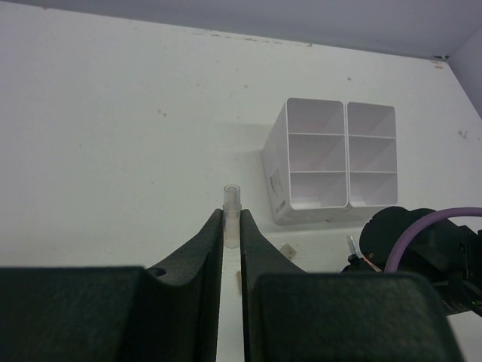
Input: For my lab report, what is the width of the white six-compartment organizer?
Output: 21.2cm
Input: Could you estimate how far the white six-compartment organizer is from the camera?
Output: 46.7cm
